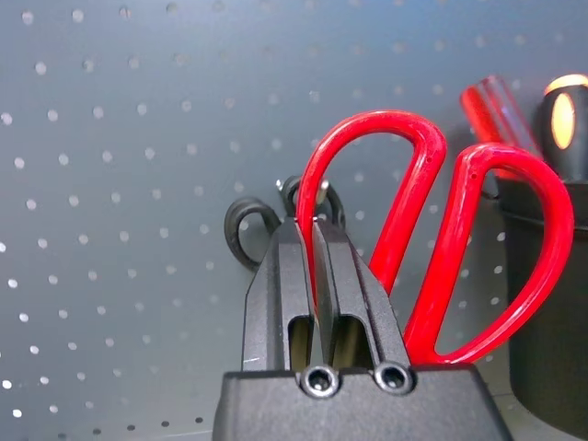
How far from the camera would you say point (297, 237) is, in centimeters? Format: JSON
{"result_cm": 16.5}

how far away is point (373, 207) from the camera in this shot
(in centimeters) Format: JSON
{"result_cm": 20.6}

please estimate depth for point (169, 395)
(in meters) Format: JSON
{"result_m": 0.237}

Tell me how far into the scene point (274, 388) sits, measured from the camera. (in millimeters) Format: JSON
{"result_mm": 86}

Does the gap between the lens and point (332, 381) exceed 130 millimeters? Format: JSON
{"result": false}

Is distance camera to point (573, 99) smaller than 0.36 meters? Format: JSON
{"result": true}

